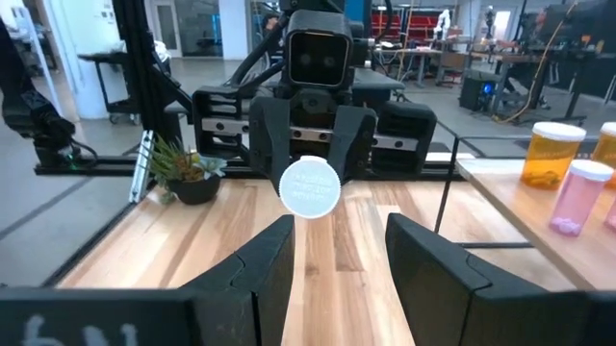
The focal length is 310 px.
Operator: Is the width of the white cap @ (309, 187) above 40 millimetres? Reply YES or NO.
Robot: NO.
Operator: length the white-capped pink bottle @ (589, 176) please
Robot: Around 65 millimetres.
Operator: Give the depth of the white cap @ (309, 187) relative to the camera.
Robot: Around 132 millimetres.
